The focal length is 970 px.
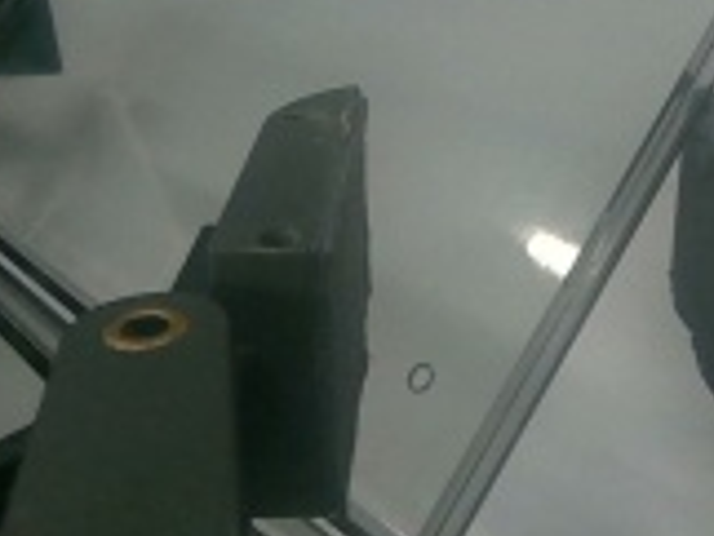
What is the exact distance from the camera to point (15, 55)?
0.742 feet

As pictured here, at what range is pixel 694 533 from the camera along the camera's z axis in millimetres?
116

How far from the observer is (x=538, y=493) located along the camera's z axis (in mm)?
130

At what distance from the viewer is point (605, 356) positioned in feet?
0.439

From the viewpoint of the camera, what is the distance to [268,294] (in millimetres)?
74

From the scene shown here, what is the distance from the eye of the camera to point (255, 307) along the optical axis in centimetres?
7.4

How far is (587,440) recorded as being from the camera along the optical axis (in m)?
0.130

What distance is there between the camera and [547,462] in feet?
0.432
